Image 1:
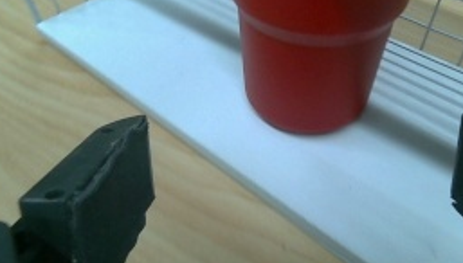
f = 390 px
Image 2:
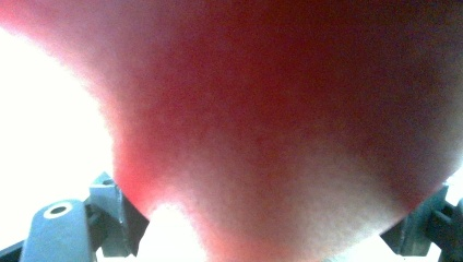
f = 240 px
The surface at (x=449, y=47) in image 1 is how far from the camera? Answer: 27.7 cm
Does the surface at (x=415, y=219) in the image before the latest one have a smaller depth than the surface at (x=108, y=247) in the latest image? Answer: no
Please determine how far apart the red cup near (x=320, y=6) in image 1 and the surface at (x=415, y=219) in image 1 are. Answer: 10.8 cm
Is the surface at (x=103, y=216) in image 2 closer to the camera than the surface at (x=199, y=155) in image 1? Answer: yes
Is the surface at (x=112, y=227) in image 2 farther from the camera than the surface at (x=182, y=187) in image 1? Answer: no
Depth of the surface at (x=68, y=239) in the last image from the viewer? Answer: 5.9 cm
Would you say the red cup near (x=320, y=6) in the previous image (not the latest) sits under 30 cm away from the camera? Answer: yes
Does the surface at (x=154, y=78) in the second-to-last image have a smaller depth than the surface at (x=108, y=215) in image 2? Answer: no
